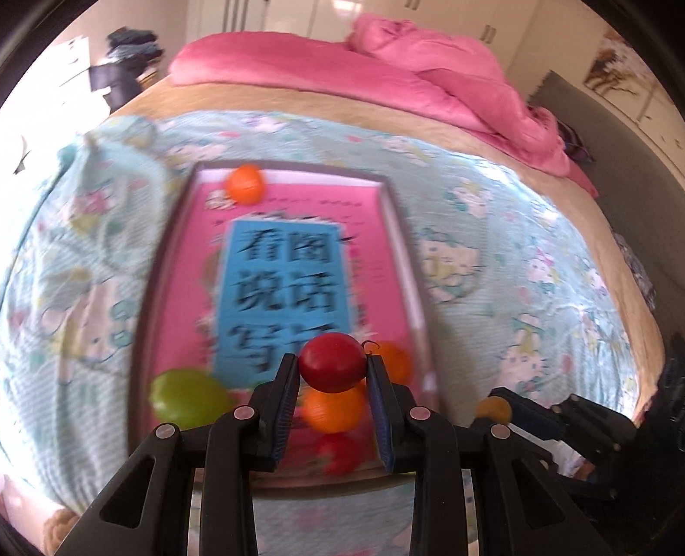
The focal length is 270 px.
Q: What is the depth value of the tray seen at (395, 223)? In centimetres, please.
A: 27.8 cm
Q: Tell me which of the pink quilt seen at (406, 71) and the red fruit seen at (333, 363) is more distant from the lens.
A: The pink quilt
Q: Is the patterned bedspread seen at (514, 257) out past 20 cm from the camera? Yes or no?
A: Yes
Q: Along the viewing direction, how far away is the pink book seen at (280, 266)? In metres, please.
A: 0.231 m
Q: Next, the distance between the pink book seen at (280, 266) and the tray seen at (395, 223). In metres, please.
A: 0.129 m
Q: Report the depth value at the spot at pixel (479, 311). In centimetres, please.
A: 26.9 cm
